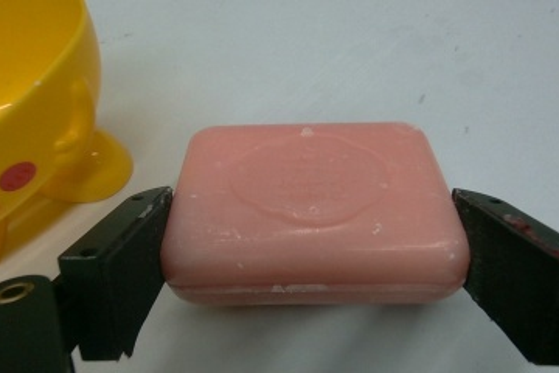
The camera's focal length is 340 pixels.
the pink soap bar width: 4.8 cm
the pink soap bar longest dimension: 6.9 cm
